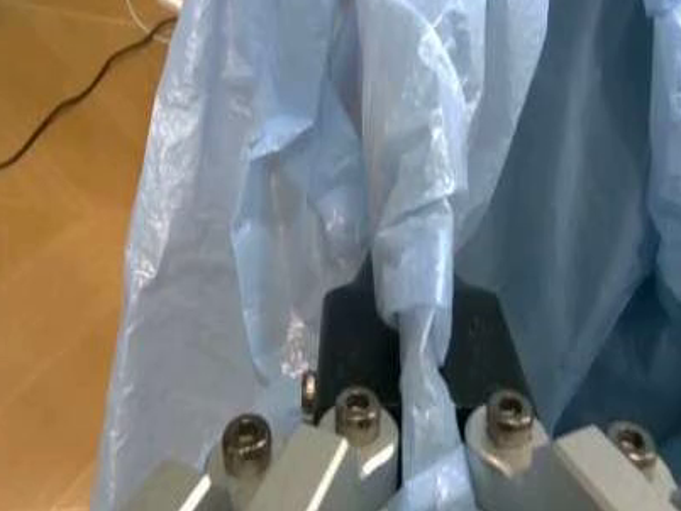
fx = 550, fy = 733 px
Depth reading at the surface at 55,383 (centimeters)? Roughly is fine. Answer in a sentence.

The camera depth at the surface at 55,383 is 81 centimeters.

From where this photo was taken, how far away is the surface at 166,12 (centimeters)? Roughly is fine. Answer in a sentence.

Along the camera's viewing axis, the surface at 166,12 is 124 centimeters out.

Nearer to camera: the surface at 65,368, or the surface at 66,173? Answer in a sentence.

Of the surface at 65,368 and the surface at 66,173, the one in front from the camera's view is the surface at 65,368.

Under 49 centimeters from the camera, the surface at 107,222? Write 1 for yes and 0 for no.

0

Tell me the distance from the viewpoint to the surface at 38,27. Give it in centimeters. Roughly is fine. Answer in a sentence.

The camera is separated from the surface at 38,27 by 112 centimeters.

